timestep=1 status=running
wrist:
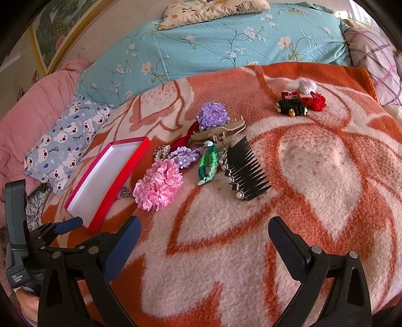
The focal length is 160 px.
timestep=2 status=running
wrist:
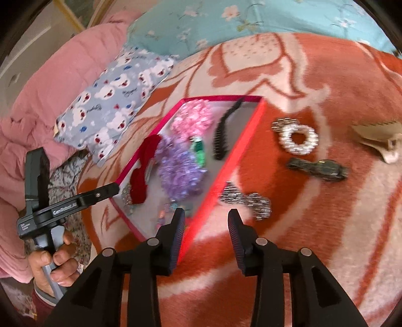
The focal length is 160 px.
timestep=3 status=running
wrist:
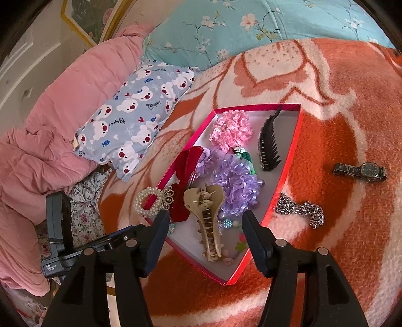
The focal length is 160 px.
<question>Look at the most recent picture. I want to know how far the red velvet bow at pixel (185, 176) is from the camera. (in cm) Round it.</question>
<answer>25</answer>
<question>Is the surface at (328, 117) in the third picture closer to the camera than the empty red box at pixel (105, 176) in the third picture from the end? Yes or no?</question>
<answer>Yes.</answer>
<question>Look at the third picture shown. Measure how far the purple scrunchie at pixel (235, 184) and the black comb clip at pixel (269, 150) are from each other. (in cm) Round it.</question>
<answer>7</answer>
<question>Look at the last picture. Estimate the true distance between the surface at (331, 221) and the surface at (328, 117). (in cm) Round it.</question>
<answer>20</answer>
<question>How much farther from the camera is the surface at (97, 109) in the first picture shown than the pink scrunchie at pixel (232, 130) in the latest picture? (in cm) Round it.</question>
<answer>39</answer>
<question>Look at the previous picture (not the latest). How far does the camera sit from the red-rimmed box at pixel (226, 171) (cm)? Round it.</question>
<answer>19</answer>
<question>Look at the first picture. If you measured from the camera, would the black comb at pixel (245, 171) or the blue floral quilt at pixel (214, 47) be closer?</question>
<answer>black comb</answer>
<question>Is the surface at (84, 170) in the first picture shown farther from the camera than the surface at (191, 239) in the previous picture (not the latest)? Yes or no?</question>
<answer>Yes.</answer>
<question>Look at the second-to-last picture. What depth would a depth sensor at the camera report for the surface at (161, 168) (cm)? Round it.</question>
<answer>22</answer>
